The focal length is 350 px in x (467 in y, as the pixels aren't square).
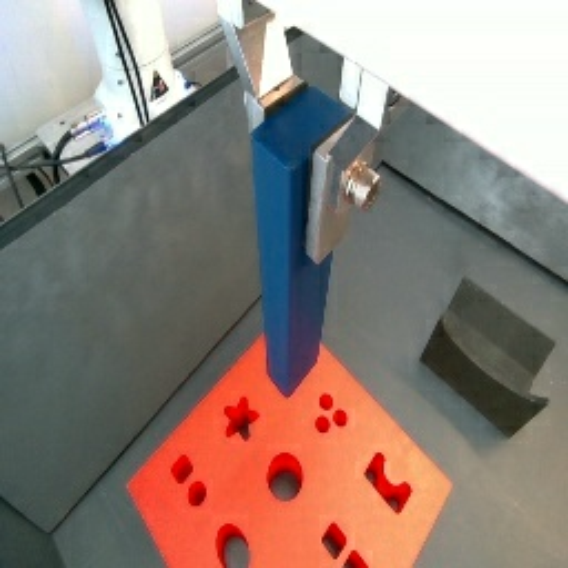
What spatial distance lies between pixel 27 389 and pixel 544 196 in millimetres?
702

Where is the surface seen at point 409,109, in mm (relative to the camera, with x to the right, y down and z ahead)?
(233, -234, 611)

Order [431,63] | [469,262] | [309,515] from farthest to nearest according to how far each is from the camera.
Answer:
1. [469,262]
2. [309,515]
3. [431,63]

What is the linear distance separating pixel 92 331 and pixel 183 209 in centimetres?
15.2

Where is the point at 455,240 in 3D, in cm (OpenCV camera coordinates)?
(28.6, -5.5, 55.4)

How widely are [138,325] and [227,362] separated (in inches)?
4.65

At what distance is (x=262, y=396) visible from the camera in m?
0.387

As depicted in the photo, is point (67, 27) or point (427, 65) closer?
point (427, 65)

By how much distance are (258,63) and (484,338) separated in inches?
18.18

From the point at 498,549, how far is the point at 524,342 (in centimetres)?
19.3

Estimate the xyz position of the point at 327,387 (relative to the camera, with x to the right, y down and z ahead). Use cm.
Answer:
(5.6, 8.5, 39.0)

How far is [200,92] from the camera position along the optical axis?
461 mm

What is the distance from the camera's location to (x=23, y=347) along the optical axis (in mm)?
353

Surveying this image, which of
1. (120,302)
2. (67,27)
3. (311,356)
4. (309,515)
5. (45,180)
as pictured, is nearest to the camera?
(311,356)

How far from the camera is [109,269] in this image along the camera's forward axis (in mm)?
395

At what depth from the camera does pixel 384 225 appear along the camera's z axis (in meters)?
0.572

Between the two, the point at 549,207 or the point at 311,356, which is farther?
the point at 549,207

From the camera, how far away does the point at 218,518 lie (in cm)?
33.1

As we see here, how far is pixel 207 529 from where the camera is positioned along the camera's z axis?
0.327 metres

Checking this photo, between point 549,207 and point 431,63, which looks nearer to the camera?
point 431,63

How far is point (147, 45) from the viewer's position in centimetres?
54.8

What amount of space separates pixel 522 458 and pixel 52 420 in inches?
20.77

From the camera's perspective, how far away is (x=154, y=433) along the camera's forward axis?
1.376 ft
